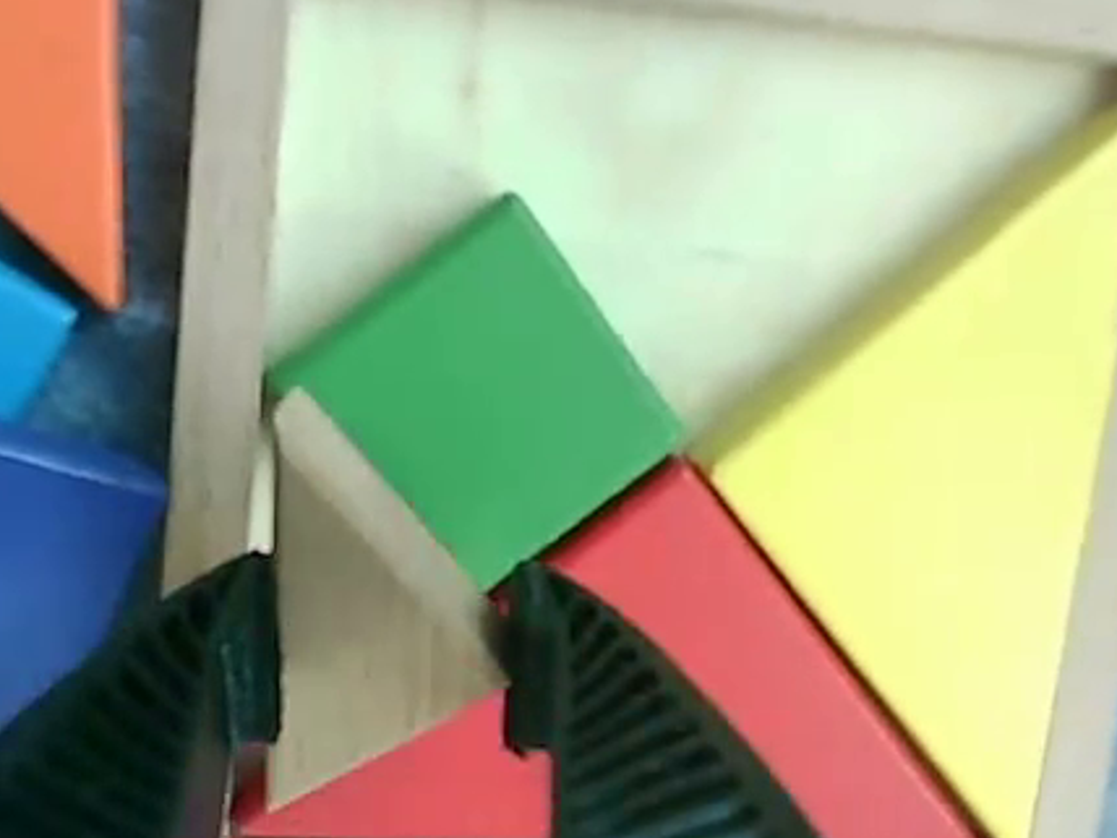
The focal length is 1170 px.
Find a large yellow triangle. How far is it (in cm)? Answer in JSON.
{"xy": [914, 481], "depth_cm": 14.1}
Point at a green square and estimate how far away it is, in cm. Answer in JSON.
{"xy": [481, 377], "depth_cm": 13.2}
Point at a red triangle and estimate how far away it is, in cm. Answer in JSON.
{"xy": [666, 557], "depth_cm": 13.8}
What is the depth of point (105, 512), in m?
0.13
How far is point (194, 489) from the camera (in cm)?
13.2
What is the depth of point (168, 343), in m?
0.14
